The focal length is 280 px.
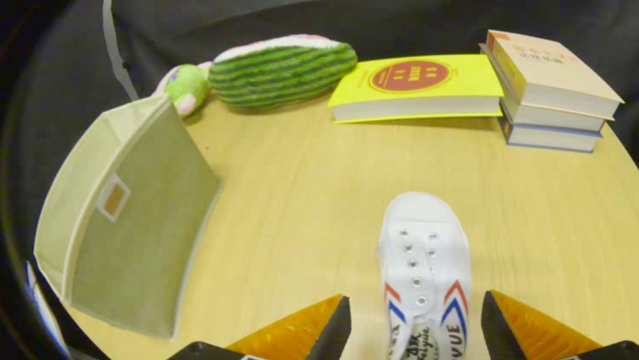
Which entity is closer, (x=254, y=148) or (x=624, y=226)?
(x=624, y=226)

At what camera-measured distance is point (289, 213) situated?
1.080ft

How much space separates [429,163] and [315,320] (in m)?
0.29

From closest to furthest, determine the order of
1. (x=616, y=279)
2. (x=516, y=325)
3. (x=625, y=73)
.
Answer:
1. (x=516, y=325)
2. (x=616, y=279)
3. (x=625, y=73)

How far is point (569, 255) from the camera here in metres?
0.20

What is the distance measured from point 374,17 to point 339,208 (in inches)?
20.97

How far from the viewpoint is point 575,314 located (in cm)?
15.0

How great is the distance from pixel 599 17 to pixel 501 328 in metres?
0.84

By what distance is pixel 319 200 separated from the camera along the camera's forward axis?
1.103 feet

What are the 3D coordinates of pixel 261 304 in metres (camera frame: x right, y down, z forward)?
(-0.069, 0.139, 0.251)

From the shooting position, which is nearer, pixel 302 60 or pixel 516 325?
pixel 516 325

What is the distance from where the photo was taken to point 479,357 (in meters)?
0.16

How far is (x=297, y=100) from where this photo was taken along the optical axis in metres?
0.50

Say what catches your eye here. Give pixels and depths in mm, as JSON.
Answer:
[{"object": "table", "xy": [581, 221], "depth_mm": 214}]

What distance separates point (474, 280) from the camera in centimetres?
21.9

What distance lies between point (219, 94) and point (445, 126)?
1.390 feet

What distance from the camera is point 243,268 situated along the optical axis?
285 millimetres

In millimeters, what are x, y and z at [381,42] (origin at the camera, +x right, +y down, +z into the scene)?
(122, -388, 590)
